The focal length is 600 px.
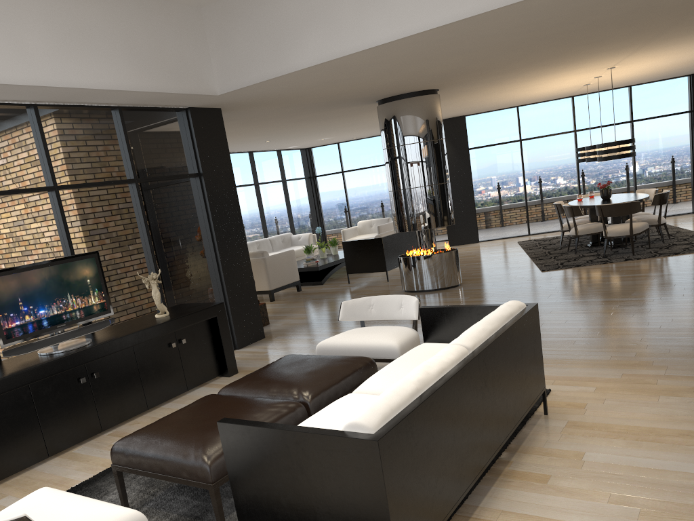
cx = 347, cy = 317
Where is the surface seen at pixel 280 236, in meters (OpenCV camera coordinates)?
(-1.50, -1.83, 13.43)

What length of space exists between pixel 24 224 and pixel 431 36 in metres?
3.77

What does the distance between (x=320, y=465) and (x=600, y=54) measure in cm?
718

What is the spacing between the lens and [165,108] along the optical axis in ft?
20.5

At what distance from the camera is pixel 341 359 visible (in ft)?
13.8

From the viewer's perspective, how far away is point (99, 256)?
564cm

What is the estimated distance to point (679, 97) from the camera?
12.0 m

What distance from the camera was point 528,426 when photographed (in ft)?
12.4

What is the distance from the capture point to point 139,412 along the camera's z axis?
515 centimetres

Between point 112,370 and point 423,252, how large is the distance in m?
4.98

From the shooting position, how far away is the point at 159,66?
544cm

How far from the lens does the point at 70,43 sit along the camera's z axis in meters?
4.72

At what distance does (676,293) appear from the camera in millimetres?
6373

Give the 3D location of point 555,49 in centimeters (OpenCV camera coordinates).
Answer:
(229, -294, 656)

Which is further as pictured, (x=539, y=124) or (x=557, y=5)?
(x=539, y=124)

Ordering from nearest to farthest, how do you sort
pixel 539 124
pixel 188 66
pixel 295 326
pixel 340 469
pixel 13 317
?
pixel 340 469
pixel 13 317
pixel 188 66
pixel 295 326
pixel 539 124

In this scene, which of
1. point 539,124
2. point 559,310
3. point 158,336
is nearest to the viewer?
point 158,336

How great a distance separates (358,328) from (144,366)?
1896 millimetres

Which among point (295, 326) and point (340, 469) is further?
point (295, 326)

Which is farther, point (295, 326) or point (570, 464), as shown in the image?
point (295, 326)

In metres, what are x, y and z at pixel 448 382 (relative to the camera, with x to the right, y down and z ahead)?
(0.45, 0.28, 2.63)

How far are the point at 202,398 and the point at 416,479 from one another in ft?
6.28

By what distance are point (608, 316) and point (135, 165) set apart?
4.94m
